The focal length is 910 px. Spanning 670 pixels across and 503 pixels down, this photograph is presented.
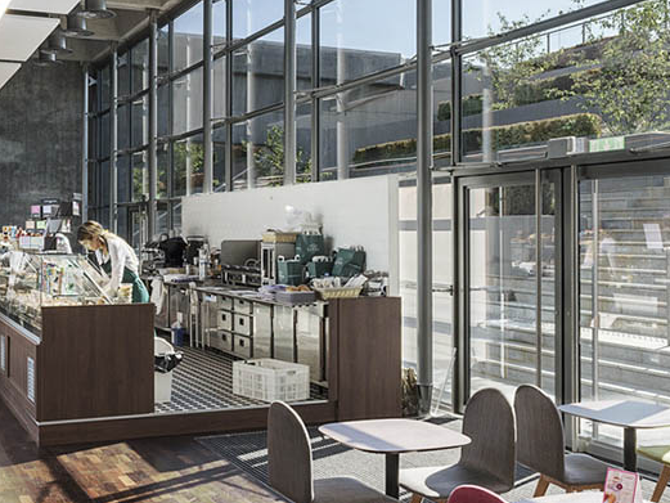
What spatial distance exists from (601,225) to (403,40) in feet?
9.71

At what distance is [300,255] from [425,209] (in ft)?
5.52

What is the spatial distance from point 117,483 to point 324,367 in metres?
2.81

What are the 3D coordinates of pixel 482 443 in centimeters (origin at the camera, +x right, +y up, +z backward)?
(67, -88, -434)

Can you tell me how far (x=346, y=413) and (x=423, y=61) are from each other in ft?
10.1

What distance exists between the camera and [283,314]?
28.7ft

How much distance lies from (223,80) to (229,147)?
3.31ft

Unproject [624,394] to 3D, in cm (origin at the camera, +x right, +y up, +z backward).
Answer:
(198, -97, -659)

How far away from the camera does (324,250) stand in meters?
9.12

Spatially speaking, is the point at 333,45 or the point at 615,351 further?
the point at 333,45

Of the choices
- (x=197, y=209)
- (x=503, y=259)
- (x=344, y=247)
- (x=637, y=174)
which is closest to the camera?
(x=637, y=174)

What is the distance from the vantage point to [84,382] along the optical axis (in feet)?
21.8

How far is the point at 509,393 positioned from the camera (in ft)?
24.8

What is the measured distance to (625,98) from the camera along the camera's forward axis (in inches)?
253

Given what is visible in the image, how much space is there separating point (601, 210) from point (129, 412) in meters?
3.75

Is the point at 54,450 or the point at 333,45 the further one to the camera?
the point at 333,45

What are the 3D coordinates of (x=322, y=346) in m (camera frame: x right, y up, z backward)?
(-0.12, -0.83, -8.08)

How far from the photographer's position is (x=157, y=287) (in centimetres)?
849

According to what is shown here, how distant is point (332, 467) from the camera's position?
20.1 feet

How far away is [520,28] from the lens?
7302 millimetres

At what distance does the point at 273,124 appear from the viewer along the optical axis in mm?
11345

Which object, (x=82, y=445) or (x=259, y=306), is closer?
(x=82, y=445)

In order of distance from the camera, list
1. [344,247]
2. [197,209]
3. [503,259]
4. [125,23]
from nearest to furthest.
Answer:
1. [503,259]
2. [344,247]
3. [197,209]
4. [125,23]
